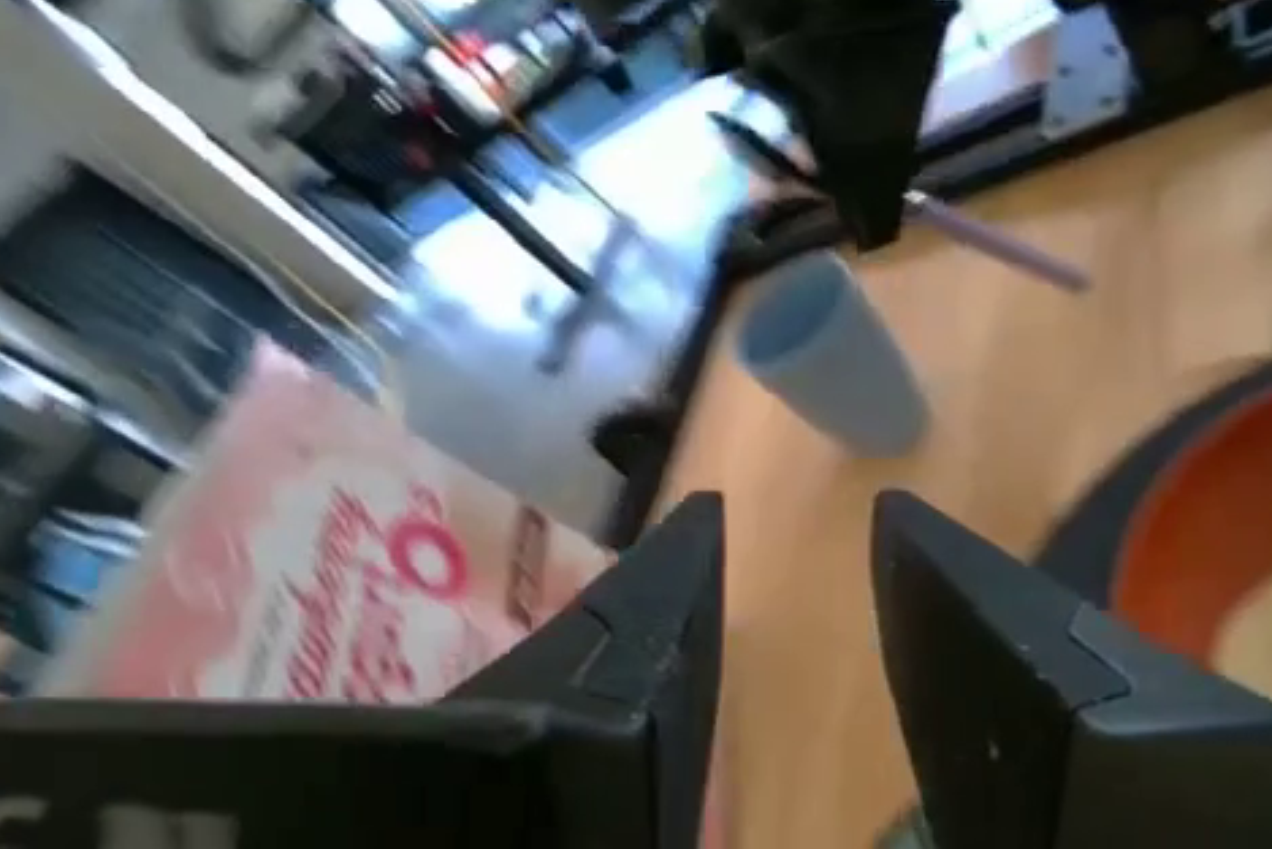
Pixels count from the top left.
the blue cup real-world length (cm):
12
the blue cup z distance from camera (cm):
44
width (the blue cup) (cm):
7
